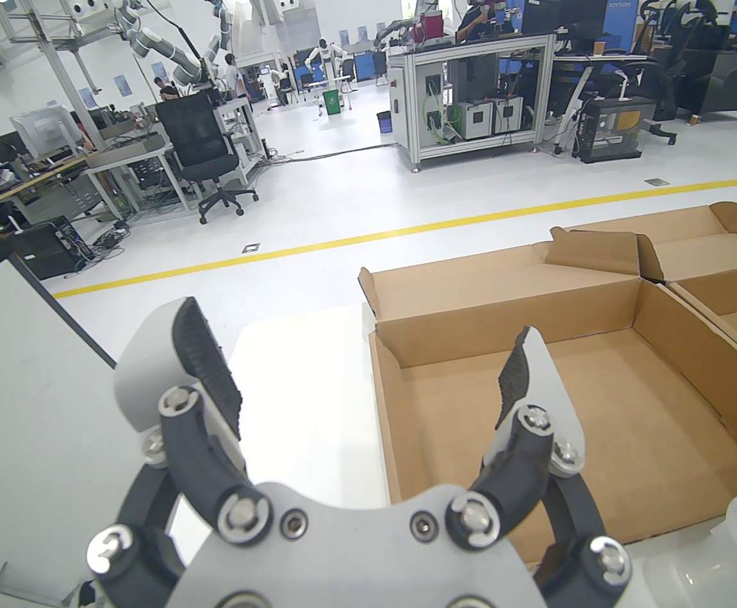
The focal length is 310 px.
The spot at <40, 256> lies at roughly 2.47 m from the camera.
Of the spot at <225, 277> and the spot at <163, 248>, the camera is farther from the spot at <163, 248>.
In the depth comparison of the spot at <173, 57> and the spot at <56, 342>, the closer one is the spot at <56, 342>.
The spot at <173, 57> and the spot at <56, 342> are 3.36 m apart.
Relative to the camera, the spot at <607, 48> sits at a depth of 2.39 m.
The camera is separated from the spot at <250, 251> by 2.24 m.
